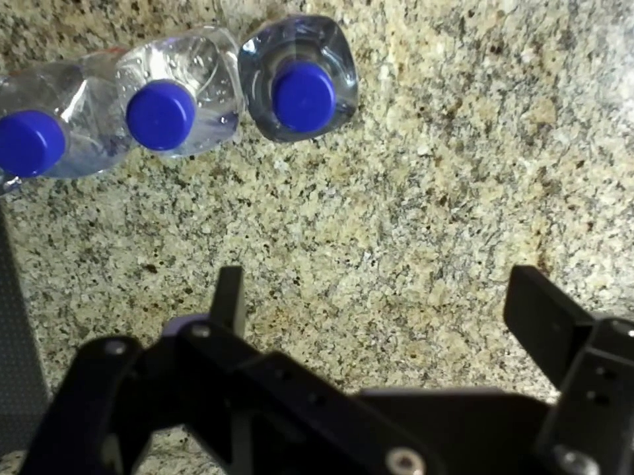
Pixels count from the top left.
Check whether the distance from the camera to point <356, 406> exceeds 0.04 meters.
yep

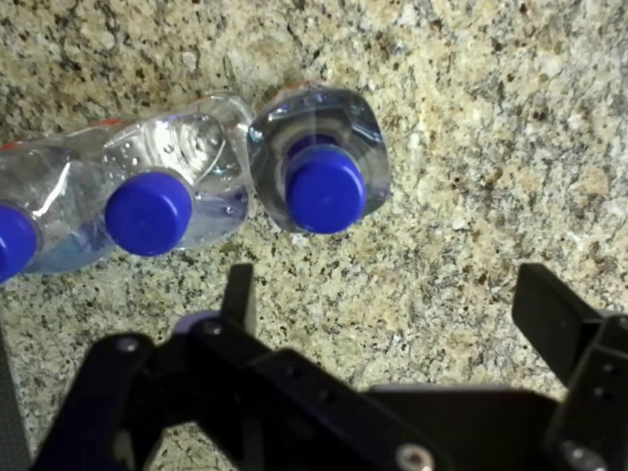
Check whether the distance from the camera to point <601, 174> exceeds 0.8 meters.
nope

